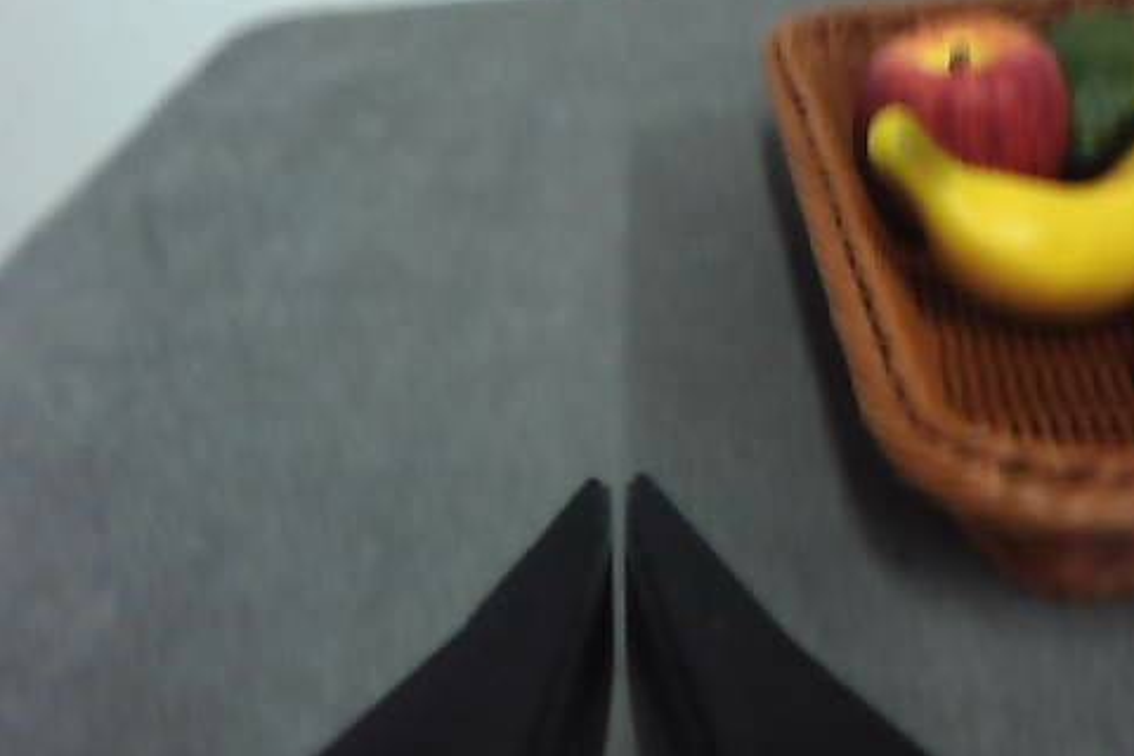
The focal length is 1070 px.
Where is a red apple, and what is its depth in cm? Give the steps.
Location: (983, 83)
Edges: (869, 71), (1069, 103)
Span in pixels = sqrt((1069 - 869)**2 + (103 - 71)**2) = 203 px
Physical span ~ 6.3 cm
Depth = focal length * physical span / span in pixels = 1070 * 6.3 / 203 = 33.2 cm
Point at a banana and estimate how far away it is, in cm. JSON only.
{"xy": [1045, 249], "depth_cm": 29.7}
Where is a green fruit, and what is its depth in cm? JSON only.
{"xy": [1113, 50], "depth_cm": 37.1}
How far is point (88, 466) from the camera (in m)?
0.330
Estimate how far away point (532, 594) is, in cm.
9.4
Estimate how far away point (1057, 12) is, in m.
0.420
